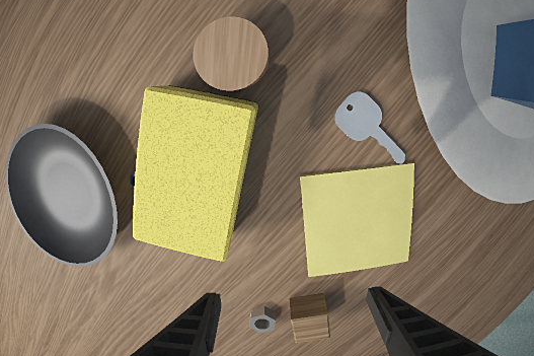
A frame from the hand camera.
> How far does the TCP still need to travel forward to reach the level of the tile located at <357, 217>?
Something like 84 mm.
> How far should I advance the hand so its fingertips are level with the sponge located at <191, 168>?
About 54 mm, forward only.
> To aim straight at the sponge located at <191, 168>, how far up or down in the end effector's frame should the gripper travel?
39 mm up in the wrist view.
